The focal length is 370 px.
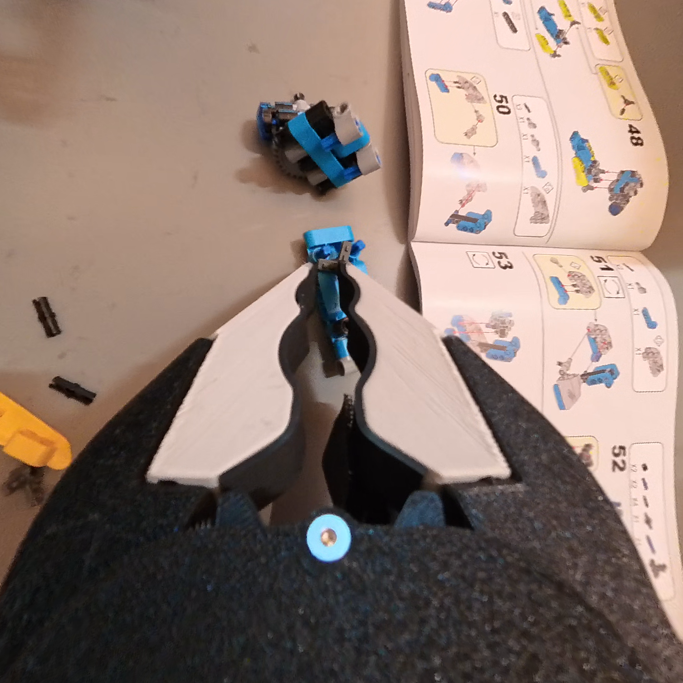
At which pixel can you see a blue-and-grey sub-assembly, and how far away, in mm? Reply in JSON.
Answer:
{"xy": [319, 147], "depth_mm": 139}

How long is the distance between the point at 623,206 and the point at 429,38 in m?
0.125

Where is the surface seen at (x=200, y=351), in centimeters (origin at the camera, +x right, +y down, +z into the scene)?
(-3.5, 0.2, 9.0)

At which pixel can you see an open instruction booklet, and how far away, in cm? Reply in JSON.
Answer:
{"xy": [524, 133], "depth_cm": 16.4}

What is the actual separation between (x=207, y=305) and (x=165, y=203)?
5.0cm

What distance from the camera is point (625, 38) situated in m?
0.201

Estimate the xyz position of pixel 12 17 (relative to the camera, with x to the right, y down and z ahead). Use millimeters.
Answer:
(-147, -144, 144)

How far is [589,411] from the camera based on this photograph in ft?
0.578

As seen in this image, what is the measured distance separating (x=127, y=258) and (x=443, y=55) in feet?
0.576

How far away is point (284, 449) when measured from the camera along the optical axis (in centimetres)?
7.2

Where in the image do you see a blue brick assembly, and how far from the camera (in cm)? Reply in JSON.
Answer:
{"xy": [329, 246], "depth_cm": 16.1}

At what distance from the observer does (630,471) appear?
0.184 metres

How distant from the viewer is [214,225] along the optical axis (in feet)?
0.517

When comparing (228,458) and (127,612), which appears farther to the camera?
(228,458)

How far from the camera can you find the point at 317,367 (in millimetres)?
164

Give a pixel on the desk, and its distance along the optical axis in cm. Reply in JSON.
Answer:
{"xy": [133, 198], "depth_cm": 15.2}

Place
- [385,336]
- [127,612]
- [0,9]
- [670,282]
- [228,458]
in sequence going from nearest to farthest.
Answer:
1. [127,612]
2. [228,458]
3. [385,336]
4. [0,9]
5. [670,282]

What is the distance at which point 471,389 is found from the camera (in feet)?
0.270

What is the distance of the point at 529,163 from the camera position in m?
0.163
